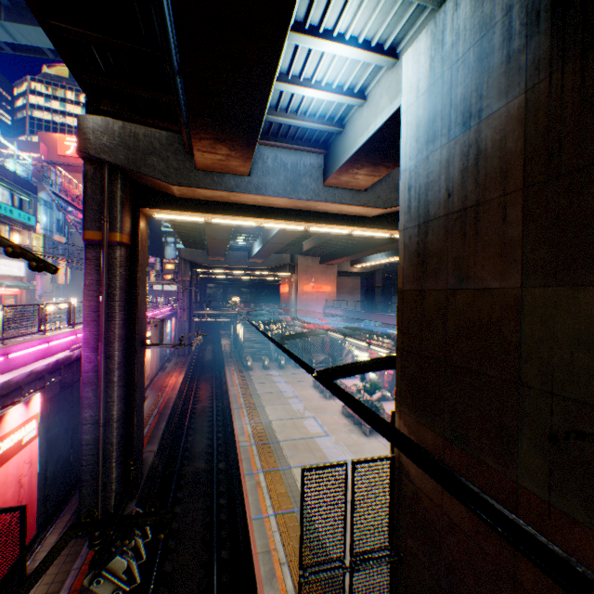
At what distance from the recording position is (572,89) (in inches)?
156

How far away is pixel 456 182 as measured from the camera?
5.85 metres

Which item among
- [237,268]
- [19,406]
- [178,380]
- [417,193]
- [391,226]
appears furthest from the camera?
[237,268]

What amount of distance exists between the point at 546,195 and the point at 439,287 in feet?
7.92

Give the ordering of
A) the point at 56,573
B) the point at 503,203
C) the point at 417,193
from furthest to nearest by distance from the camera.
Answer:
the point at 56,573, the point at 417,193, the point at 503,203

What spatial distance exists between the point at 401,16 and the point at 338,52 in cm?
158

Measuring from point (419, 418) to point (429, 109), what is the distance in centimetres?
697

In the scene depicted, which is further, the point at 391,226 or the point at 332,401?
the point at 332,401

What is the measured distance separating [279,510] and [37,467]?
28.4ft

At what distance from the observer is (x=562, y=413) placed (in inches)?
157

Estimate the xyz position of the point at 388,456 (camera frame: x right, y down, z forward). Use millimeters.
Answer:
(2294, 3994, 7453)

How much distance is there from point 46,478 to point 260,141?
1521cm

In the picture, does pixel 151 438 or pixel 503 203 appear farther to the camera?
pixel 151 438

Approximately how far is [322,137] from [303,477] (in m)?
12.1

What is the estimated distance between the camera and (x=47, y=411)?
10.9 meters

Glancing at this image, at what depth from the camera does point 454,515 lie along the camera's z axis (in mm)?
5730

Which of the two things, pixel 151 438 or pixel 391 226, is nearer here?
pixel 391 226

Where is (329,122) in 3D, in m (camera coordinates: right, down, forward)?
(1.21, -6.59, 11.18)

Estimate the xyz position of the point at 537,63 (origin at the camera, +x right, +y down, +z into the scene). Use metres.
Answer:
(3.56, -3.45, 4.39)

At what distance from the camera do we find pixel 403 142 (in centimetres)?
755

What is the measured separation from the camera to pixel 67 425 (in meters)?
12.4

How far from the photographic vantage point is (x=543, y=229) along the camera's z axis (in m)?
4.27

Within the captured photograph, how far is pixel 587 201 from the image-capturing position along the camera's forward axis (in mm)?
3775
